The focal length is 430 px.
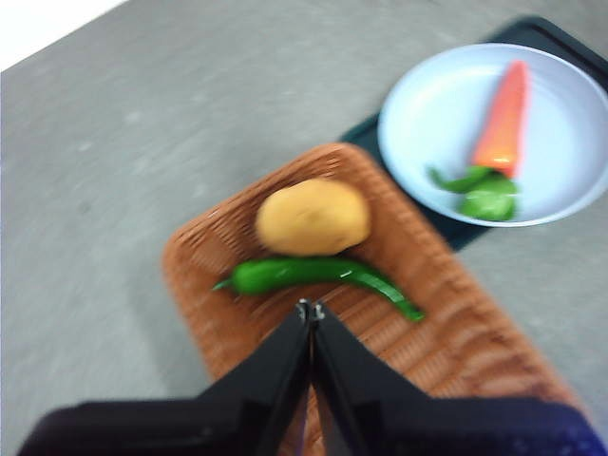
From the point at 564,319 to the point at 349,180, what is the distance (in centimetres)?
20.7

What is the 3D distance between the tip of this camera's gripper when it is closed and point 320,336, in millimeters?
27

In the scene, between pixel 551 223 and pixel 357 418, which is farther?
pixel 551 223

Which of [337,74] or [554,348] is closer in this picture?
[554,348]

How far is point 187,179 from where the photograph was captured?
468 millimetres

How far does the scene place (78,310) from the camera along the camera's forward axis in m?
0.428

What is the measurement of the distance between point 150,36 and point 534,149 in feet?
1.593

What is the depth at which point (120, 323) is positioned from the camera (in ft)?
1.359

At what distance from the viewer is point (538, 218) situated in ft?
1.194

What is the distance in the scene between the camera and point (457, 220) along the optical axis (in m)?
0.393

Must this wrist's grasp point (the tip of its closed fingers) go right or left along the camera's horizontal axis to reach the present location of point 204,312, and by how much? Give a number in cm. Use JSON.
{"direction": "left", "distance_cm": 8.4}

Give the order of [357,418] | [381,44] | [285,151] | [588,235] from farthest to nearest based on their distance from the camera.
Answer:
1. [381,44]
2. [285,151]
3. [588,235]
4. [357,418]

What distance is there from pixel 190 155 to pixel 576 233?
1.270 ft

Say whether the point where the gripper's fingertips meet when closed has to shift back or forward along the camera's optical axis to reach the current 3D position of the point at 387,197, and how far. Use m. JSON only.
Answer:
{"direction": "forward", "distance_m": 0.214}

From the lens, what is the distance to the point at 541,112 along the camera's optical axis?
0.422 meters

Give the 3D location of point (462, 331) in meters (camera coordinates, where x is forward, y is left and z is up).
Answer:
(0.321, -0.112, -0.076)

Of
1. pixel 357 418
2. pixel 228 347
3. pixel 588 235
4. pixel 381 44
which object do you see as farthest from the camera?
pixel 381 44

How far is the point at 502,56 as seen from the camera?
1.460 ft

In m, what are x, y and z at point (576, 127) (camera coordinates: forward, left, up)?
(0.406, -0.248, 0.095)

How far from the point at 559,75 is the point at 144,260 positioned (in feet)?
1.472

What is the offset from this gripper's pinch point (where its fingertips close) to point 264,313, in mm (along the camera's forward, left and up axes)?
(244, 41, -47)

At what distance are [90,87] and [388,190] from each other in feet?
1.396

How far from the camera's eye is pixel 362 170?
1.186 ft

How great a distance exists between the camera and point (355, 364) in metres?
0.091

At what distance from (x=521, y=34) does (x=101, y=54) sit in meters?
0.514

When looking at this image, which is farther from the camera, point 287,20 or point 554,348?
point 287,20

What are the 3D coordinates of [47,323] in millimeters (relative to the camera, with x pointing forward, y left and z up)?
(428, 260, -94)
